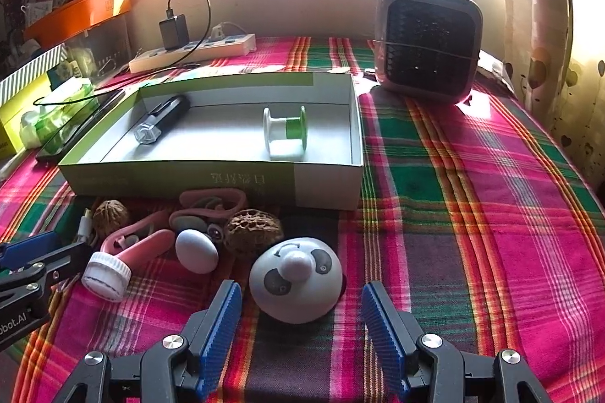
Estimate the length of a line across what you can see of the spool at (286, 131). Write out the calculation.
Actual span: about 3.3 cm
Opposite edges: (264, 133), (307, 131)
Apparent span = sqrt((307 - 264)^2 + (133 - 131)^2) = 43 px
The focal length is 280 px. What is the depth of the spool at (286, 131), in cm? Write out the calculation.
Depth = focal length * actual span / apparent span = 280 * 3.3 / 43 = 21.5 cm
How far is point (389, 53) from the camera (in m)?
0.252
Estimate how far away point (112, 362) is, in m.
0.065
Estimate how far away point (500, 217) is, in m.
0.164
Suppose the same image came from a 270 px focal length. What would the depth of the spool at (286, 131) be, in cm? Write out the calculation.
Depth = focal length * actual span / apparent span = 270 * 3.3 / 43 = 20.7 cm
